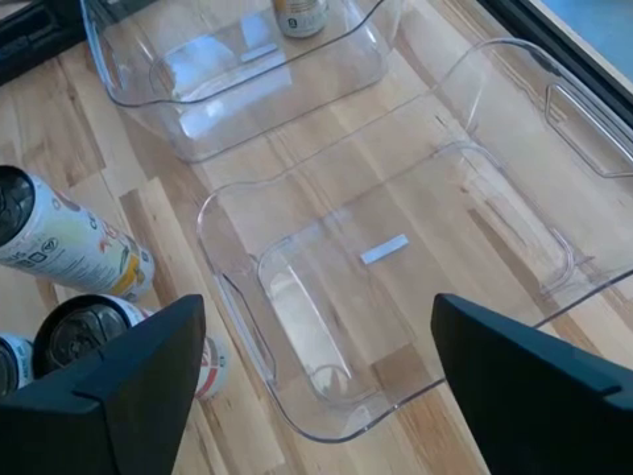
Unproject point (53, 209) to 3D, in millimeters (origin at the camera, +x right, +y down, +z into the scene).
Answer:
(-159, -17, 245)

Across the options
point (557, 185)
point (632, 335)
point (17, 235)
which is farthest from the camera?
point (557, 185)

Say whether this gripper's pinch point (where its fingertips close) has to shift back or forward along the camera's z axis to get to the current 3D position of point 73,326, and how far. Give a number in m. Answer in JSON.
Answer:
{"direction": "forward", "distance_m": 0.094}

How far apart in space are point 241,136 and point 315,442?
0.914 feet

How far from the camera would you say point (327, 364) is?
1.103ft

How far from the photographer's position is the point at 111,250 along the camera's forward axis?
0.30 metres

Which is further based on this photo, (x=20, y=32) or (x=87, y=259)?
(x=20, y=32)

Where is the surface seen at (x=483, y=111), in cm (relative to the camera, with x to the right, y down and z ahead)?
(14.9, -11.3, 39.6)

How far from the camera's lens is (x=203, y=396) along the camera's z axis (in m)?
0.31

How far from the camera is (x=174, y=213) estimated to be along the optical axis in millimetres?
393

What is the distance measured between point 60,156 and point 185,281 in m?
0.21

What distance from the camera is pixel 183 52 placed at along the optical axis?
0.46 m

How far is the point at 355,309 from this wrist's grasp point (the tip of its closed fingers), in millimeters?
244

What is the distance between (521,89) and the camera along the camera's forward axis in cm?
39.9

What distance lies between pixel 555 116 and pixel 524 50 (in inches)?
2.96

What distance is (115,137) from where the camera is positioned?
0.43 meters

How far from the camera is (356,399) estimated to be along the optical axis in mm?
326

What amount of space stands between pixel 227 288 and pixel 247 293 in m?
0.02

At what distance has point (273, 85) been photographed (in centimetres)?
43.0

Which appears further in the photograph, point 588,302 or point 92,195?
point 92,195

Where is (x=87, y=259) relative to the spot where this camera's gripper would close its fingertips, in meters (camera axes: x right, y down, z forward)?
(-0.160, -0.003, 0.173)

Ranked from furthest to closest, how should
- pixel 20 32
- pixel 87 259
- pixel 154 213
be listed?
pixel 20 32 > pixel 154 213 > pixel 87 259

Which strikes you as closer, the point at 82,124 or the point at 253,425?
the point at 253,425

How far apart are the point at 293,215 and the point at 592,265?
238mm

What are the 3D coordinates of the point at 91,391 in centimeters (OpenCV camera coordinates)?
(-3.2, 2.2, 5.8)

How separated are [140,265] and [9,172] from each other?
131 mm

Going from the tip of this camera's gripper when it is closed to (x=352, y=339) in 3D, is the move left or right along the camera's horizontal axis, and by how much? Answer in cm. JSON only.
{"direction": "right", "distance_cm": 2.6}
